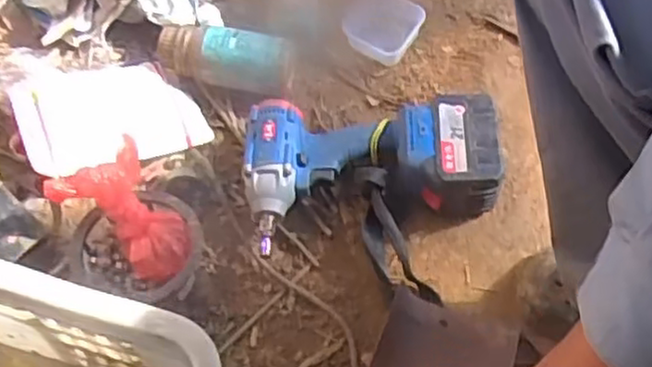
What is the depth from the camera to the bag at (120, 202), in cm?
66.3
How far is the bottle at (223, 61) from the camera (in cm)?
82.0
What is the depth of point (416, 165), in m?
0.705
